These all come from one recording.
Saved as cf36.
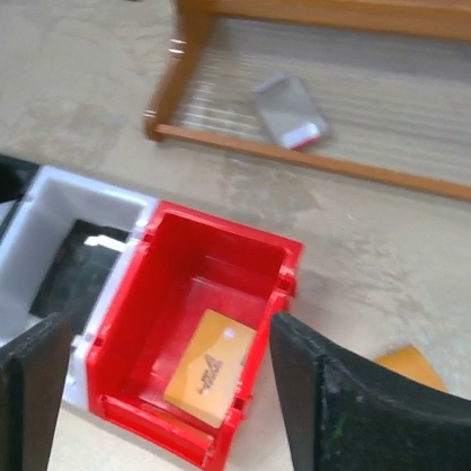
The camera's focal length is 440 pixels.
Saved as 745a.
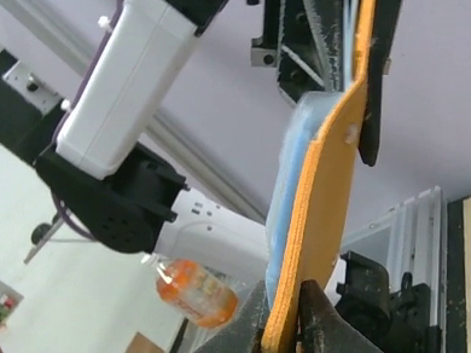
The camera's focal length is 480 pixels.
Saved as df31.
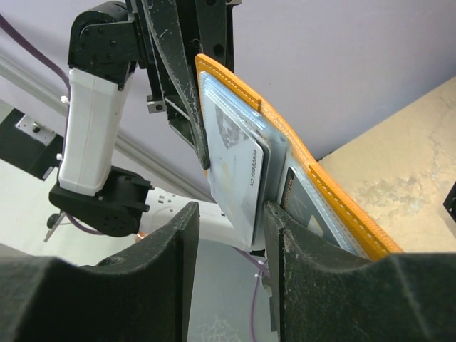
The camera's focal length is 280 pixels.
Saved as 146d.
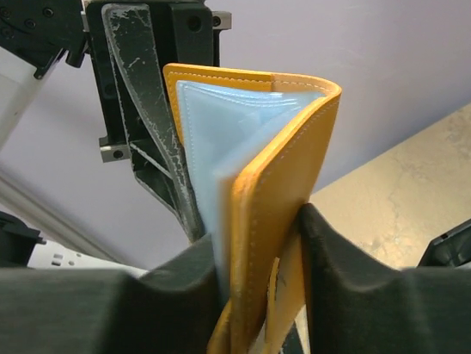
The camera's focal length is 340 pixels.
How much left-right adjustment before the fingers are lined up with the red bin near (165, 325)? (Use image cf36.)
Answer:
Around 0.5 cm to the left.
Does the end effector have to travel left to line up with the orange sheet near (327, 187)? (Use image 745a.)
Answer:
No.
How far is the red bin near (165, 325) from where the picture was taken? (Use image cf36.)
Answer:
It's about 40.4 cm away.
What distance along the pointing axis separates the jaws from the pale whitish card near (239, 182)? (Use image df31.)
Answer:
Approx. 1.6 cm.
